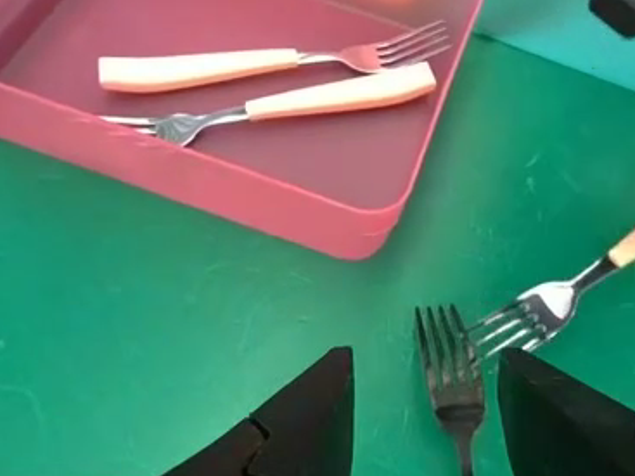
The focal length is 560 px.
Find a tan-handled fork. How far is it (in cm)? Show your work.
Pixel: (165, 73)
Edge pixels: (99, 80), (448, 42)
Span in the image = √((448 - 99)² + (80 - 42)²) = 351 px
True span ≈ 20.3 cm
Distance from the camera = focal length × true span / span in the image = 560 × 20.3 / 351 = 32.4 cm
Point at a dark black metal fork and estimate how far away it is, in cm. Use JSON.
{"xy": [452, 373], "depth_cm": 26.8}
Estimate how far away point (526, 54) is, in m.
0.36
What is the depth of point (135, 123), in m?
0.31
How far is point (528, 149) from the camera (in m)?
0.33
